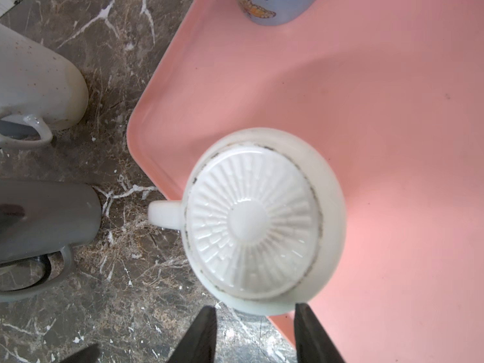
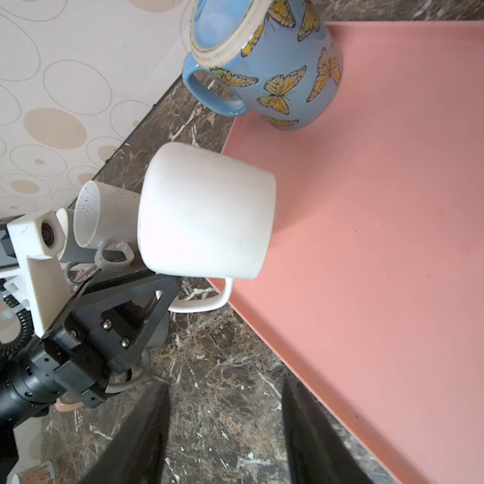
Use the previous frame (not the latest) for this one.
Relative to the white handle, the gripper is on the right.
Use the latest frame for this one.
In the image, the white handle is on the left.
